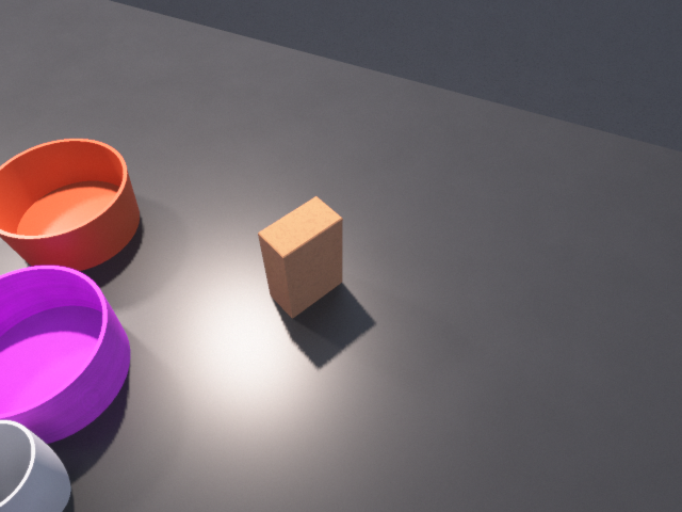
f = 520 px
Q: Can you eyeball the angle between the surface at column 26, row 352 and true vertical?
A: Approx. 90°.
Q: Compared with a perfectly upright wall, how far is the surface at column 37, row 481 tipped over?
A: Approx. 1°.
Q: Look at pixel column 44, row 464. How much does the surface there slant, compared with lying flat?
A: Approx. 89°.
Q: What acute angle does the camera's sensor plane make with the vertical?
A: Approx. 52°.
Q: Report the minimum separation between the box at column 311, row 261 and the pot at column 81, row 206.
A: Approx. 143 millimetres.
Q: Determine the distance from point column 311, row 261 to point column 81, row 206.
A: Approx. 255 millimetres.
